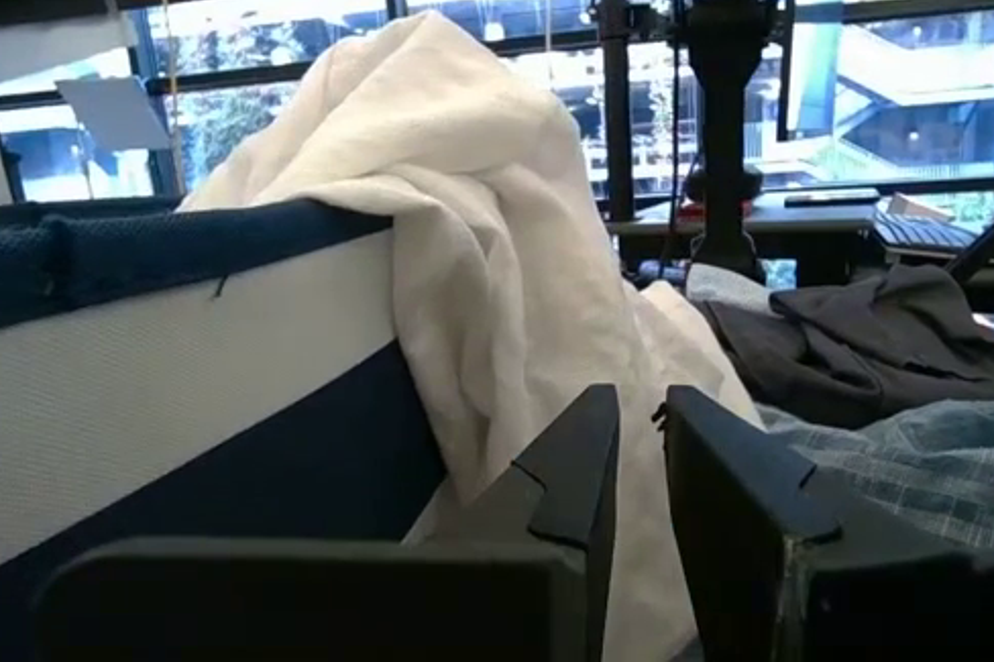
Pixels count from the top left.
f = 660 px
### Please estimate how far the white garment at pixel (436, 149) lies ahead of the gripper tips along its pointing axis.
A) 13.3 centimetres B) 4.5 centimetres C) 2.6 centimetres D) 7.7 centimetres
B

### Does the end effector have to travel left to line up with the white garment at pixel (436, 149)?
A) No B) Yes
B

### As viewed from the wrist camera, by how much is the white garment at pixel (436, 149) above or below the gripper's line?
A) down 3.8 centimetres B) up 3.8 centimetres
B

